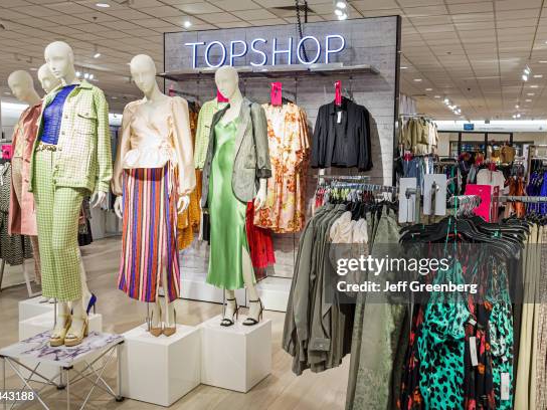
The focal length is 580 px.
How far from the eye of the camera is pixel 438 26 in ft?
26.8

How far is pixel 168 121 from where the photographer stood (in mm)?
3542

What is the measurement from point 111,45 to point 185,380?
7776mm

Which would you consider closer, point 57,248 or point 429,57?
point 57,248

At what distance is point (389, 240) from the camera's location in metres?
2.58

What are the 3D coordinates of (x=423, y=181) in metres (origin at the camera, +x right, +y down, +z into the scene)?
(0.67, -0.11, 2.58)

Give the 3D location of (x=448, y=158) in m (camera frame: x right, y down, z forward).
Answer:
(2.66, -0.71, 8.79)

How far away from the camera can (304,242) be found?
2749 millimetres

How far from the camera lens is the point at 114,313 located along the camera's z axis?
5.40 m

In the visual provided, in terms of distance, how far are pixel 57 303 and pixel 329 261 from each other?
5.75 feet

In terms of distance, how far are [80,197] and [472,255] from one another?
2092 mm

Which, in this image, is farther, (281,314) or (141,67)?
(281,314)

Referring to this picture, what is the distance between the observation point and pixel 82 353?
10.4 ft

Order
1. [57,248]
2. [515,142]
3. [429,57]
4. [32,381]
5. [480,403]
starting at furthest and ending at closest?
[515,142] > [429,57] > [32,381] > [57,248] > [480,403]

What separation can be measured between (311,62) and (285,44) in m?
0.35

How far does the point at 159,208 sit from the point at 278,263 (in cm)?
260

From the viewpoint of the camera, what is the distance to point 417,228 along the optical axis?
250 cm

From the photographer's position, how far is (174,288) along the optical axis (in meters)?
3.58

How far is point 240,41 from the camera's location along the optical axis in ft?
19.3

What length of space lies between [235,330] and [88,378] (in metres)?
0.94

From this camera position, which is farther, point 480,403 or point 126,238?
point 126,238

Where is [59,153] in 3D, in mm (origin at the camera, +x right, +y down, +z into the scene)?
(-1160, -281, 3127)

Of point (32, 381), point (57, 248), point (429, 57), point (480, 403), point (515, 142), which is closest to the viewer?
point (480, 403)
